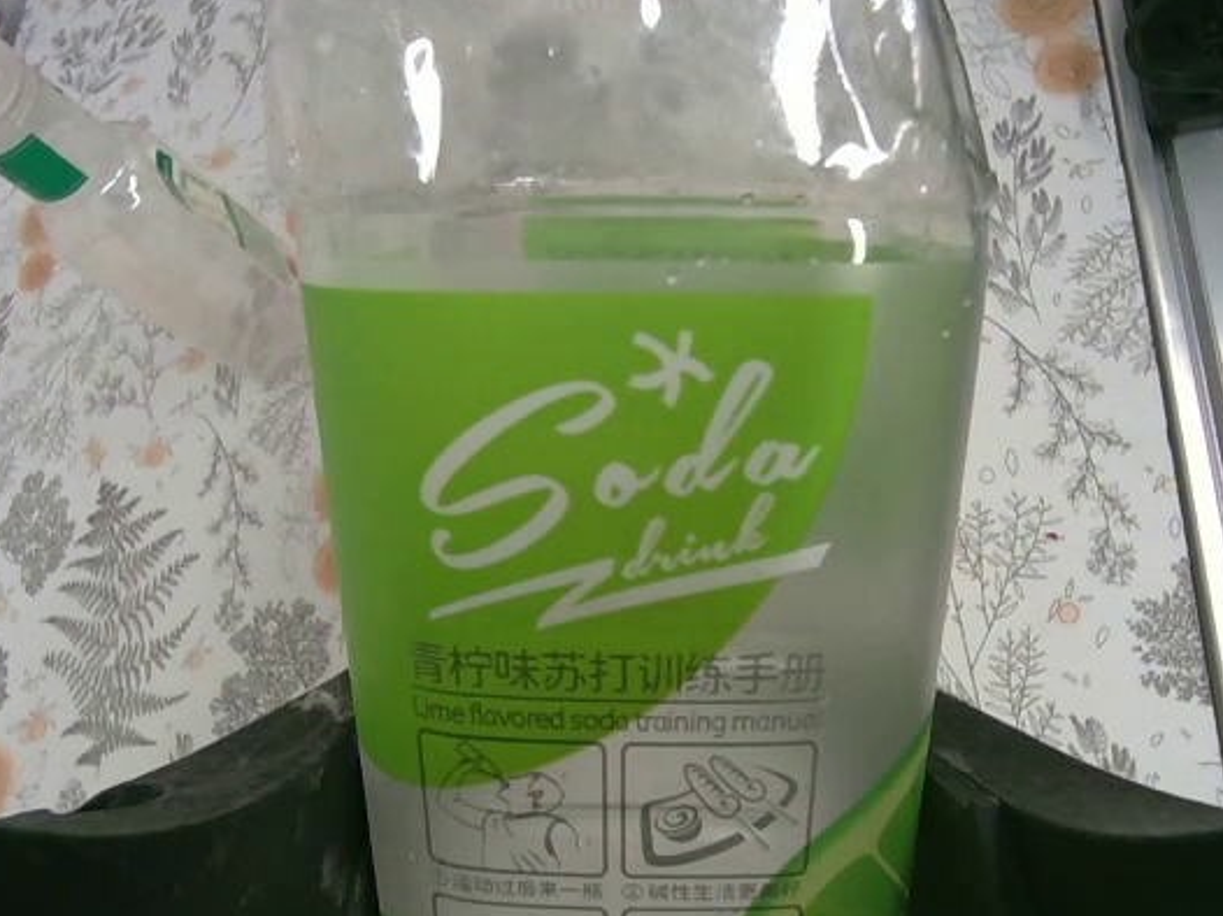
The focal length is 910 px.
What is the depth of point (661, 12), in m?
0.063
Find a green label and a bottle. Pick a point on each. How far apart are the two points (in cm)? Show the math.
Green label: pixel (31, 163), depth ≈ 34.5 cm
Bottle: pixel (642, 210), depth ≈ 6.5 cm
Difference in the image plane ≈ 25.6 cm
Depth difference = 34.5 − 6.5 = 28.0 cm
Distance = √(difference in the image plane² + depth difference²) = √(25.6² + 28.0²) = 37.9 cm
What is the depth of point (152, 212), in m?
0.382
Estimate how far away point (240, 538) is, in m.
0.471
